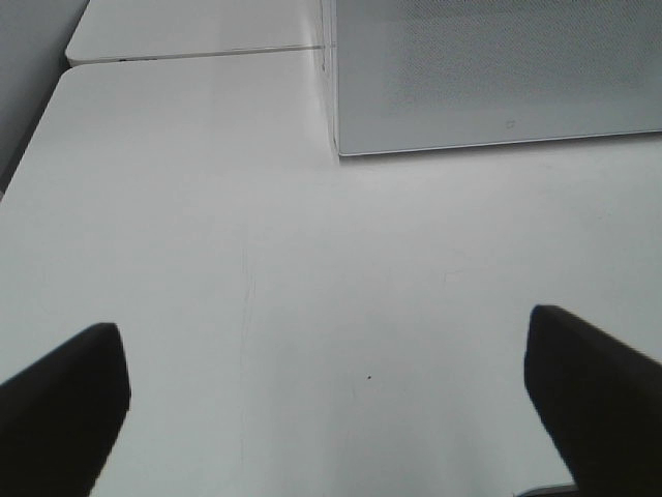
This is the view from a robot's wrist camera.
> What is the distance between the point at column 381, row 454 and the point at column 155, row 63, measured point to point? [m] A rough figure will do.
Approximately 0.56 m
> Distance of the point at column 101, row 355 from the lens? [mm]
Approximately 109 mm
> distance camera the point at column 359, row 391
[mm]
Approximately 373 mm
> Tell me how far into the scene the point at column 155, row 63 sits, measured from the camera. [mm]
Approximately 679 mm
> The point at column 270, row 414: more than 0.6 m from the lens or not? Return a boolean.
False
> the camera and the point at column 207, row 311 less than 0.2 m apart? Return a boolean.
False
